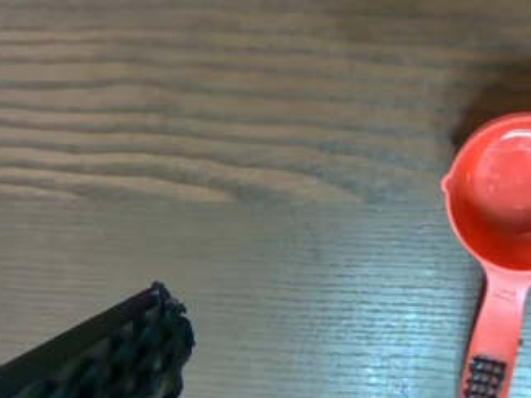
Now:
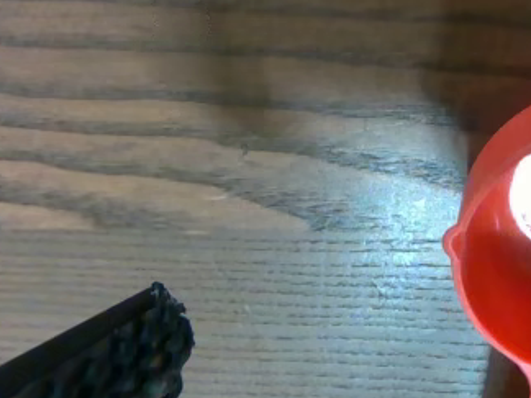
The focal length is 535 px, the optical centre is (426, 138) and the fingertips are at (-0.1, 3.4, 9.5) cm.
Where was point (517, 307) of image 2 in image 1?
[480, 235]
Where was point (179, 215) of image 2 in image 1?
[288, 192]
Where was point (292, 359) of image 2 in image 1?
[345, 290]
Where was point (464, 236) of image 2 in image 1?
[452, 182]
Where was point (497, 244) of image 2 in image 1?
[468, 196]
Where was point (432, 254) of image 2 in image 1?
[434, 219]
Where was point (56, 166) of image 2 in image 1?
[219, 162]
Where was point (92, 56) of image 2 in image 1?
[256, 100]
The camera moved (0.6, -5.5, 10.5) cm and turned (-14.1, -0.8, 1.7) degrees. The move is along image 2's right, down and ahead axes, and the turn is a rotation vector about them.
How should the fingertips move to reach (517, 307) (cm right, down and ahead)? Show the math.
Match in image 1: (480, 235)
Lens distortion: small
With the camera's turn undone = (480, 235) rotated by (14.1, 0.8, -1.7) degrees = (488, 101)
Parallax in y = 101 - 307 = -206 px
Pixels from centre = 101 - 138 = -37 px
Depth = (focal length · move down - pixels from centre · move ahead) / parallax = (535 · (-5.5) - (-37) · 10.5) / (-206) = (-2942.5 - (-388.5)) / (-206) = -2554 / (-206) = 12.4 cm
Right of the camera = (x - centre x) · depth / focal length = (517 - 426) · 12.4 / 535 = 2.1 cm
Down from the camera = (y - centre y) · depth / focal length = (307 - 138) · 12.4 / 535 = 3.9 cm
From the fingertips = (right, down, depth) - fingertips = (2.1, 3.9, 12.4) - (-0.1, 3.4, 9.5) = (2.2, 0.5, 2.9) cm
Would the fingertips close on that exact spot? no
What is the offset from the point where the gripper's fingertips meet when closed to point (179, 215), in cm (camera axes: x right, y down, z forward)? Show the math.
Match in image 1: (288, 192)
Lens distortion: small
With the camera's turn undone = (288, 192) rotated by (14.1, 0.8, -1.7) degrees = (295, 64)
Parallax in y = 64 - 215 = -151 px
Pixels from centre = 64 - 138 = -74 px
Depth = (focal length · move down - pixels from centre · move ahead) / parallax = (535 · (-5.5) - (-74) · 10.5) / (-151) = (-2942.5 - (-777)) / (-151) = -2165.5 / (-151) = 14.3 cm
Right of the camera = (x - centre x) · depth / focal length = (179 - 426) · 14.3 / 535 = -6.6 cm
Down from the camera = (y - centre y) · depth / focal length = (215 - 138) · 14.3 / 535 = 2.1 cm
From the fingertips = (right, down, depth) - fingertips = (-6.6, 2.1, 14.3) - (-0.1, 3.4, 9.5) = (-6.5, -1.3, 4.8) cm
Would the fingertips close on that exact spot? no
